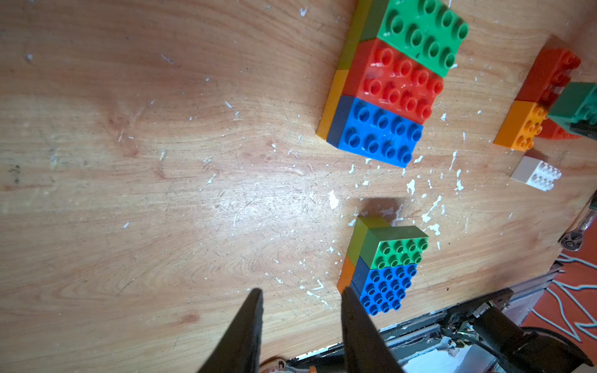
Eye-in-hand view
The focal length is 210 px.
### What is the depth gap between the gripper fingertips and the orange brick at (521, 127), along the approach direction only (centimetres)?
The remaining forward travel before the fingers are even with the orange brick at (521, 127) is 16.7 cm.

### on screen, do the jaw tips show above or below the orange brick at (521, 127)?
The jaw tips appear below the orange brick at (521, 127) in the image.

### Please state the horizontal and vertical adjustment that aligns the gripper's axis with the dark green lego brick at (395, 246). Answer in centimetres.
In the end effector's frame, pointing the fingers straight at the dark green lego brick at (395, 246) calls for a shift of 8.9 cm right and 5.5 cm down.

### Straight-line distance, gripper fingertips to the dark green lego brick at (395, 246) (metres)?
The straight-line distance between the gripper tips and the dark green lego brick at (395, 246) is 0.138 m.

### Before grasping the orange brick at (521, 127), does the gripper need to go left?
No

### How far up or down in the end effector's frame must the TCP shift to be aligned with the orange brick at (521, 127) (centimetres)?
The up/down move of the end effector in its own frame that lines it up with the orange brick at (521, 127) is 3.3 cm up.

